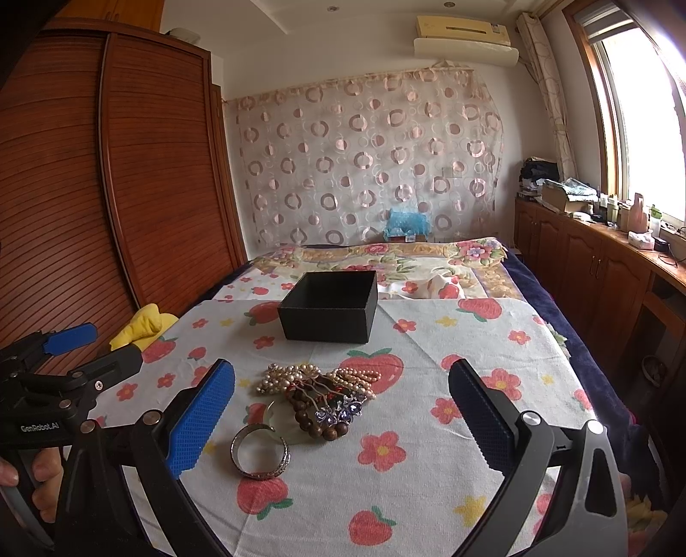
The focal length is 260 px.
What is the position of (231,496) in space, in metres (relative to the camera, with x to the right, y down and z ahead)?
(-0.099, 0.188, 0.168)

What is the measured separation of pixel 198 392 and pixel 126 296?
1.008 meters

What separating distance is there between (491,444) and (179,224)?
49.93 inches

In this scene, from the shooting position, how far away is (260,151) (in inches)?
79.36

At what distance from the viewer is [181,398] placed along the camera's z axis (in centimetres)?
7.5

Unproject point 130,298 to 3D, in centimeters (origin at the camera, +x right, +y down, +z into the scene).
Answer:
(-80.1, 3.8, 76.4)

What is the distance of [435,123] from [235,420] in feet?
7.231

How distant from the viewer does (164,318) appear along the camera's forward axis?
0.659 metres

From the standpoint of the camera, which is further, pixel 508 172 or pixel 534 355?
pixel 508 172

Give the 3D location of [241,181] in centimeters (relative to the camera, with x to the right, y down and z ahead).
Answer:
(-92.3, -98.2, 216.6)

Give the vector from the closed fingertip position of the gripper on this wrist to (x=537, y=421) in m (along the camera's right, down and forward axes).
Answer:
(0.059, 0.004, -0.073)

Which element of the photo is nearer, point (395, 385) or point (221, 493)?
point (221, 493)

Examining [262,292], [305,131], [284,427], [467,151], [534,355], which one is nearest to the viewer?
[284,427]

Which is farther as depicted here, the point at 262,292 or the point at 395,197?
the point at 395,197

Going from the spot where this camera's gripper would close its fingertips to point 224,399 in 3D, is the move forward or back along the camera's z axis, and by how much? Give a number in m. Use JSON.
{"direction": "back", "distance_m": 0.033}

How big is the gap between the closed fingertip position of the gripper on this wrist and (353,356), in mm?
217

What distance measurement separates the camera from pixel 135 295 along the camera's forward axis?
2.516ft

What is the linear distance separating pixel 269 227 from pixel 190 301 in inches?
55.12

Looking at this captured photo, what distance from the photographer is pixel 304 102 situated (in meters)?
1.780

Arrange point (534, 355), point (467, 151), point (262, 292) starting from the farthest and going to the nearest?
point (467, 151)
point (262, 292)
point (534, 355)

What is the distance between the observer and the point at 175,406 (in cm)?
7.1

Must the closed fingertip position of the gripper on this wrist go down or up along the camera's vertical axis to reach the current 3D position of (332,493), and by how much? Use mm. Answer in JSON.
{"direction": "down", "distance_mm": 136}

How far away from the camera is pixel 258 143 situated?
198.3 cm

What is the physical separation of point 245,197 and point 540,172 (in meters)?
2.537

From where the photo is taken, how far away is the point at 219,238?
131.1cm

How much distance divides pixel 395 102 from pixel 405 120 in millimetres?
175

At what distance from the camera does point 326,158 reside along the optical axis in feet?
6.482
